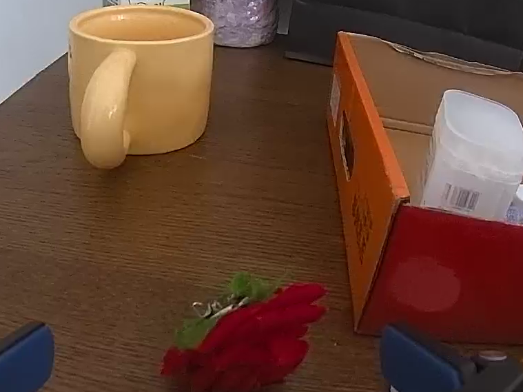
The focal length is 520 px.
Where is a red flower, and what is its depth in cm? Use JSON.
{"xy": [256, 343], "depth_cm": 15.9}
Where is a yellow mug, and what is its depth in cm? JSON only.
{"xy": [138, 63], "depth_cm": 28.7}
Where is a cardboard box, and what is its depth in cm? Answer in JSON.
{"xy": [459, 278], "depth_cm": 18.7}
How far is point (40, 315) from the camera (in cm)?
21.1
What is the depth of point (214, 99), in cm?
41.3
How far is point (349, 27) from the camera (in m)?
0.492
